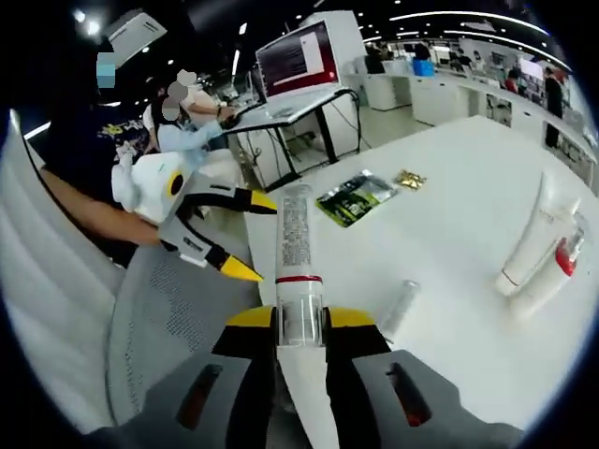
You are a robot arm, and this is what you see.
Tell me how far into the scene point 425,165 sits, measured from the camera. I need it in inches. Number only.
16.1
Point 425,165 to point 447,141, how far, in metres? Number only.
0.196
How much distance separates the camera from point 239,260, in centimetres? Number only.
21.8
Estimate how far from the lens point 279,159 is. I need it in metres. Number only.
1.808
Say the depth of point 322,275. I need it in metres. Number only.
0.290
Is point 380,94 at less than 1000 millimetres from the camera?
No.
